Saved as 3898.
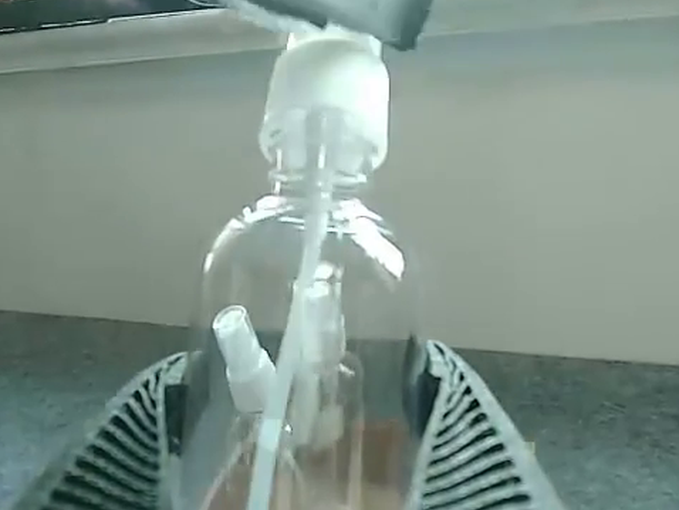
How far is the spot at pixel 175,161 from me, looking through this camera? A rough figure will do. Approximately 21 inches.
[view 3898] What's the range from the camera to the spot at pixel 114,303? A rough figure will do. Approximately 24 inches.
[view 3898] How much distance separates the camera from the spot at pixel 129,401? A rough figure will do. Approximately 5 inches.
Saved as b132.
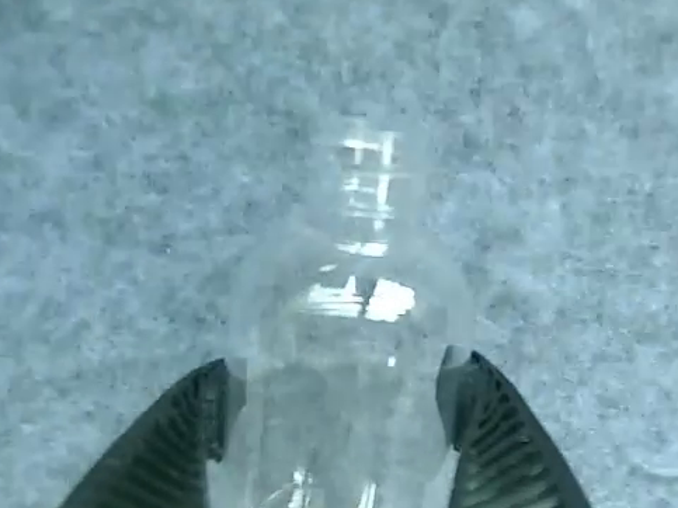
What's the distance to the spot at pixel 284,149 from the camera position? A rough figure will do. Approximately 5 inches.
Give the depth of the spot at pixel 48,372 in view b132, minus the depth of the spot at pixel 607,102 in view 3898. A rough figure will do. -11 inches.
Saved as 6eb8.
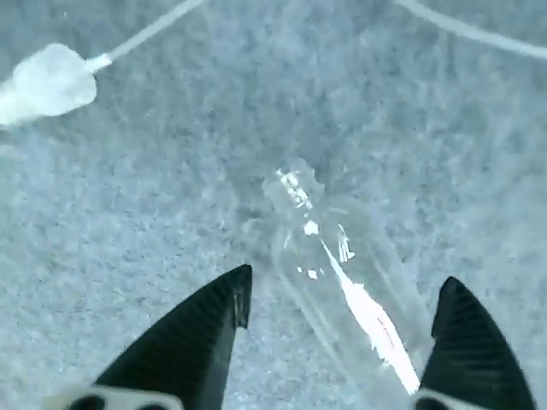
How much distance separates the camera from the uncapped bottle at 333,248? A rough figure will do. Approximately 6 inches.
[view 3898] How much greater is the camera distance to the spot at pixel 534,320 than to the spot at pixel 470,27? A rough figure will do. Approximately 3 inches.
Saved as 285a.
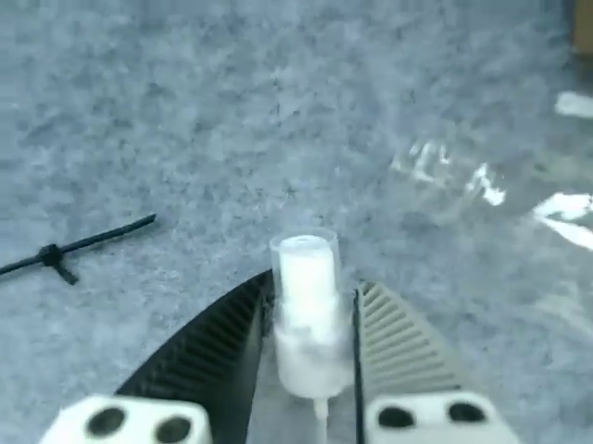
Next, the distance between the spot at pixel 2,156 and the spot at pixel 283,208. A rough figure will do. Approximately 3 inches.
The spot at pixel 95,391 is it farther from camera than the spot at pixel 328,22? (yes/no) Yes.
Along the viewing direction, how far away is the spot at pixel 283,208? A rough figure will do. Approximately 4 inches.
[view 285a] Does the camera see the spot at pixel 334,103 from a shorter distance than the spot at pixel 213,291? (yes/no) Yes.
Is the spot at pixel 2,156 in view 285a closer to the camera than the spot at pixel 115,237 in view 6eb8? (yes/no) Yes.
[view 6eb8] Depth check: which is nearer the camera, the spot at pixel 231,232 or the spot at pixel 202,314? The spot at pixel 202,314.
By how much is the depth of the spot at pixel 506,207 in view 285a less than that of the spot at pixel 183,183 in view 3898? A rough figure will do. 17 inches.
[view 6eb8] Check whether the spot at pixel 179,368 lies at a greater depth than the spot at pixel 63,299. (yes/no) No.
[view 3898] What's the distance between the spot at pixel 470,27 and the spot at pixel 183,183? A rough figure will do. Approximately 11 inches.
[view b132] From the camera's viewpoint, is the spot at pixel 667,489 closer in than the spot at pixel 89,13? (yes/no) No.
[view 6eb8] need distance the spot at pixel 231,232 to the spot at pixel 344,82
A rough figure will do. Approximately 3 inches.
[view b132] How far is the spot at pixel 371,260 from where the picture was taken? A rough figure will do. Approximately 5 inches.
